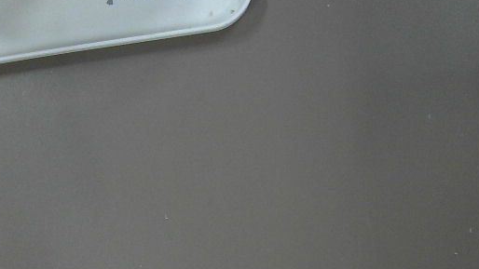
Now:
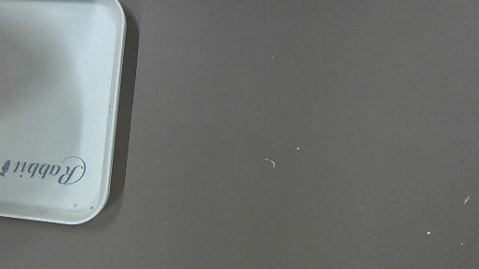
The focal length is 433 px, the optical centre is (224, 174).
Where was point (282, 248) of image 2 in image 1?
[473, 1]
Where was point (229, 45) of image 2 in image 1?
out of view
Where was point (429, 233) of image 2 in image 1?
out of view
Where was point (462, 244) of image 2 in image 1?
out of view
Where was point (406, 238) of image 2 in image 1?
out of view
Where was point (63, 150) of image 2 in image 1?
out of view
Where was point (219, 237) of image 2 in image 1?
[394, 9]
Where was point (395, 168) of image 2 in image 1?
out of view
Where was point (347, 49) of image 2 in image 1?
out of view
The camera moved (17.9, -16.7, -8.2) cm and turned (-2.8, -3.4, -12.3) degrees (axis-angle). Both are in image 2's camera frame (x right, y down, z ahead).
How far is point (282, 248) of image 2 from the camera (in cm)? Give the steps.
Match in image 1: (473, 1)
Lens distortion: small
Without the rotation = (473, 1) rotated by (2.8, 3.4, 12.3) degrees = (549, 32)
Disparity in x = 549 - 282 = 267 px
Pixels from centre = 549 - 224 = 325 px
Depth = (focal length · move right - pixels from centre · move ahead) / disparity = (433 · 17.9 - 325 · (-8.2)) / 267 = (7750.7 - (-2665)) / 267 = 10415.7 / 267 = 39.0 cm
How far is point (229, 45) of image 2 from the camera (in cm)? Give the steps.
Match in image 1: out of view, so can't triangulate
Depth ≈ 40.2 cm
